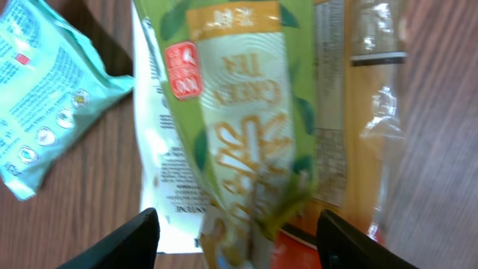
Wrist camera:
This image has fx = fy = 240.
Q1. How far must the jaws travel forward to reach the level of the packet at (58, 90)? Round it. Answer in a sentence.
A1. The axial distance from the jaws to the packet at (58, 90) is 0.07 meters.

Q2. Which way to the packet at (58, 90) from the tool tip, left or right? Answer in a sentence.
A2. The packet at (58, 90) lies to the gripper's left.

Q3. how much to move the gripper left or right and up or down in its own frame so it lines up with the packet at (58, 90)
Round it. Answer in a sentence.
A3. The in-plane displacement from the gripper axis to the packet at (58, 90) amounts to 0.11 meters to the left and 0.04 meters up.

